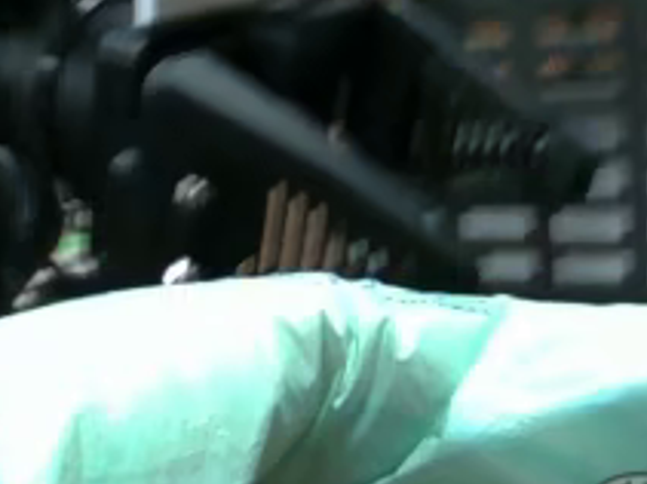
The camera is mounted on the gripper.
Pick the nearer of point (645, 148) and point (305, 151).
Point (305, 151)
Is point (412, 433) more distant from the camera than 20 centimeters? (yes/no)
No
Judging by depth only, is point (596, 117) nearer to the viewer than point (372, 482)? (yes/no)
No
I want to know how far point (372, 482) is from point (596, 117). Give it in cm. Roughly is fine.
About 32 centimeters
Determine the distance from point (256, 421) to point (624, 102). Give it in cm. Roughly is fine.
About 34 centimeters
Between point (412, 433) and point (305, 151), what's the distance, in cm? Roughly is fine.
About 12 centimeters
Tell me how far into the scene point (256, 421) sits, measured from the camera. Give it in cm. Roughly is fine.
About 8 centimeters
